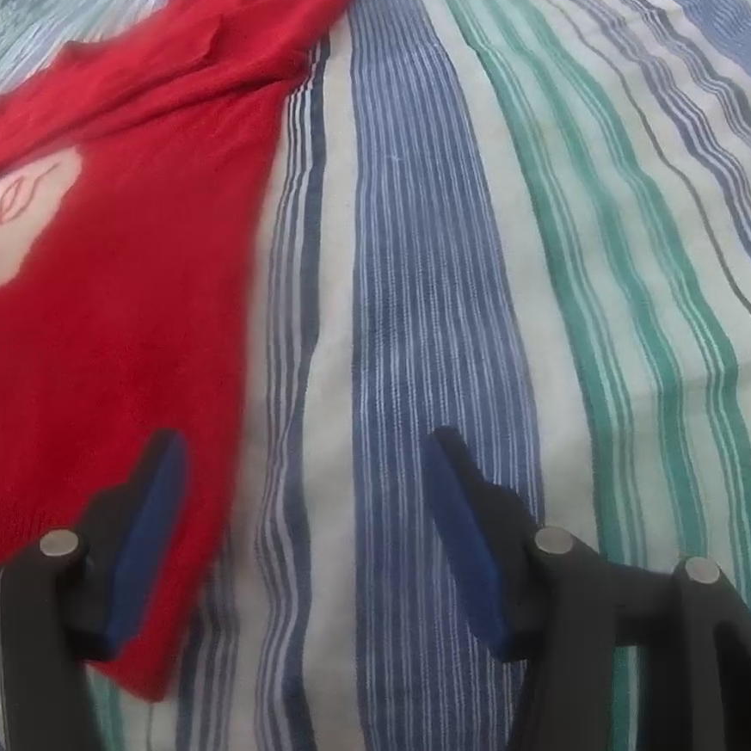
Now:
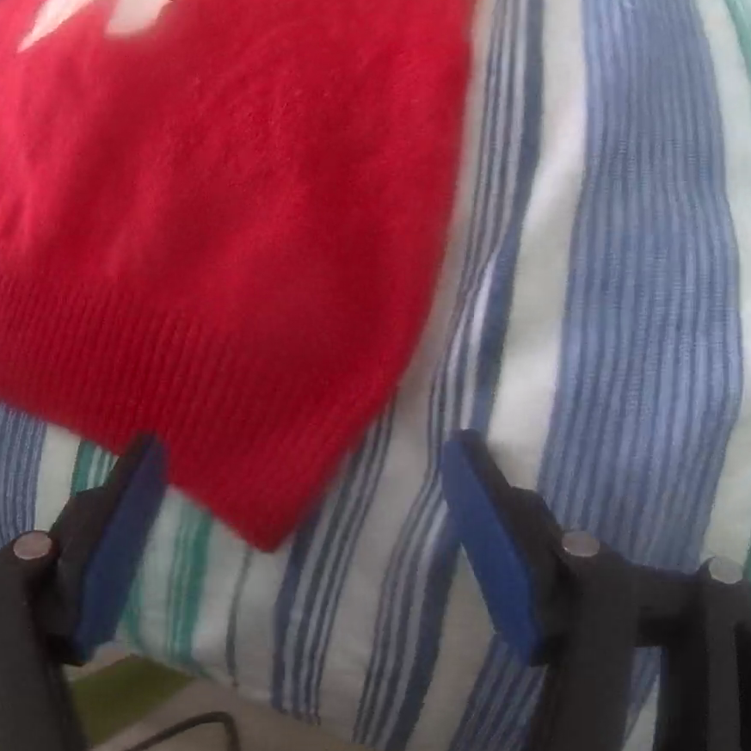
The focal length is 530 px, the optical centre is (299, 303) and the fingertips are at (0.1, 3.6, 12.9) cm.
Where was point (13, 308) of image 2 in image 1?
out of view
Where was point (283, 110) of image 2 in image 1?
[115, 336]
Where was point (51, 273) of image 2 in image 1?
out of view
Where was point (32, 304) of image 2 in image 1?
out of view
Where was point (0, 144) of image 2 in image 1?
out of view
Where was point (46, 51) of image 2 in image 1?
out of view
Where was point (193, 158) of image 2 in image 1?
[55, 388]
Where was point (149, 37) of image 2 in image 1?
[16, 284]
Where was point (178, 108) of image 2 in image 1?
[41, 348]
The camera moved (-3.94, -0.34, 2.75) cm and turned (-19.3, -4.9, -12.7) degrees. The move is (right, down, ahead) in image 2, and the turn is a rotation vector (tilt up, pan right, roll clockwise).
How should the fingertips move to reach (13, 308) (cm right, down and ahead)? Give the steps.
In image 1: out of view, so can't triangulate
Estimated depth ≈ 15.1 cm
Right of the camera ≈ -9.1 cm
Down from the camera ≈ 0.2 cm
Offset = (right, down, depth) − fingertips = (-9.1, 0.2, 15.1) − (0.1, 3.6, 12.9) = (-9.2, -3.4, 2.2) cm
Would the fingertips close on that exact spot? no
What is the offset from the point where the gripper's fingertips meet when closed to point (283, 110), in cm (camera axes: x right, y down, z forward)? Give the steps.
In image 1: (115, 336)
Lens distortion: too large to triangulate
Estimated depth ≈ 15.0 cm
Right of the camera ≈ -0.5 cm
Down from the camera ≈ -5.7 cm
Offset = (right, down, depth) − fingertips = (-0.5, -5.7, 15.0) − (0.1, 3.6, 12.9) = (-0.6, -9.3, 2.1) cm
Would the fingertips close on that exact spot? no
